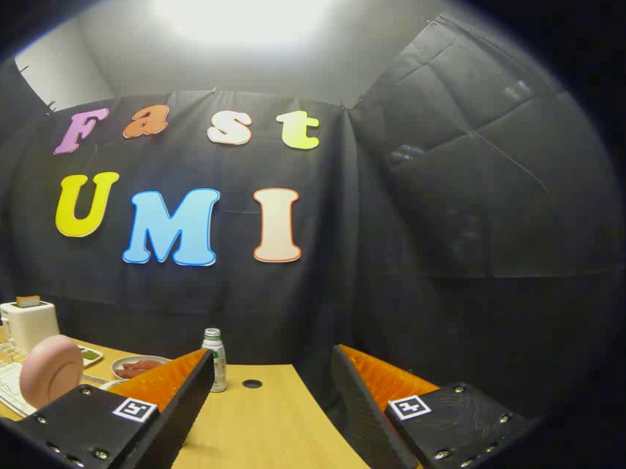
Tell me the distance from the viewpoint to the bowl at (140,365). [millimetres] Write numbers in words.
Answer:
Four hundred thirty-four millimetres.
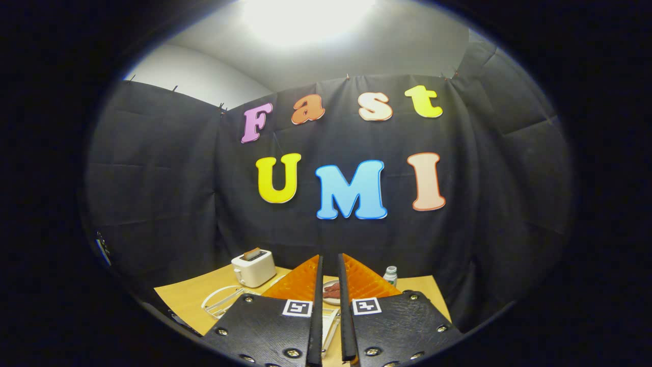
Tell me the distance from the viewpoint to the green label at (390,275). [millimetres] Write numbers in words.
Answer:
Four hundred seventy-six millimetres.
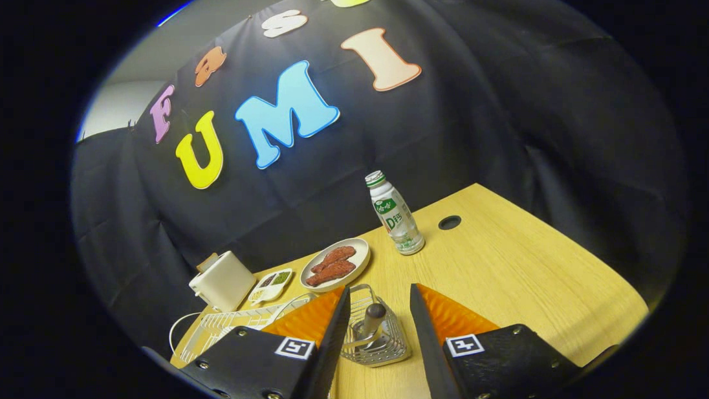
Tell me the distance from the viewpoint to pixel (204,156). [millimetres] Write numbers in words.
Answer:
Seven hundred millimetres.
